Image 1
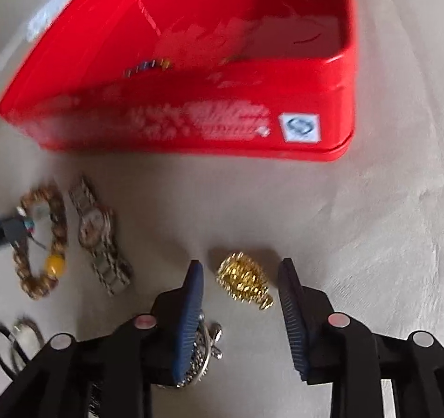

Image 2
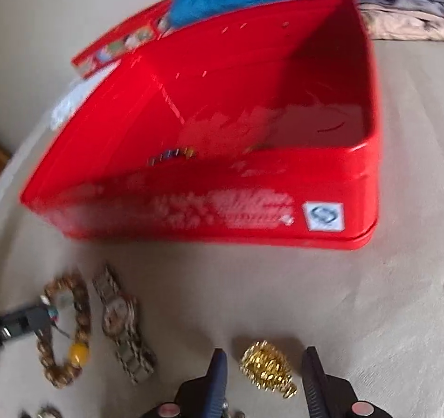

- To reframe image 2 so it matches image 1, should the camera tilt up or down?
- Down.
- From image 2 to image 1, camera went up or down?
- Down.
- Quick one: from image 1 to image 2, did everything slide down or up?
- Down.
